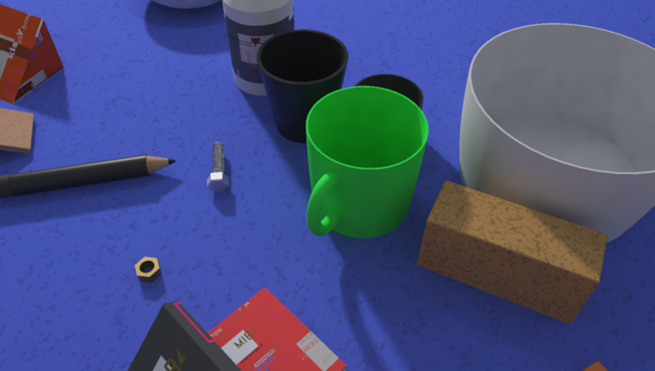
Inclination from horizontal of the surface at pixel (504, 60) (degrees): 86
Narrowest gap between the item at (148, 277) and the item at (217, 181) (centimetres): 7.6
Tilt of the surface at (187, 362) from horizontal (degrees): 47
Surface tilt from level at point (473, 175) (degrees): 82
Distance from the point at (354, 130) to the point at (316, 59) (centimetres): 8.8
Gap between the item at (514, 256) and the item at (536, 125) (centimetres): 1.0
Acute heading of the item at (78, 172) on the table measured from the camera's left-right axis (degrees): 13
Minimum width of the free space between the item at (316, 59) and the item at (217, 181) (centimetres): 5.1
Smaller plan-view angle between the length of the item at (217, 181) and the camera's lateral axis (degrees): 83
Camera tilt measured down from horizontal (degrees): 49
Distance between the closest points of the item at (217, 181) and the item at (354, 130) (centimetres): 6.9
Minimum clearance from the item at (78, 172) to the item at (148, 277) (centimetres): 8.5
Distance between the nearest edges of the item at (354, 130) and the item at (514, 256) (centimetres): 2.0
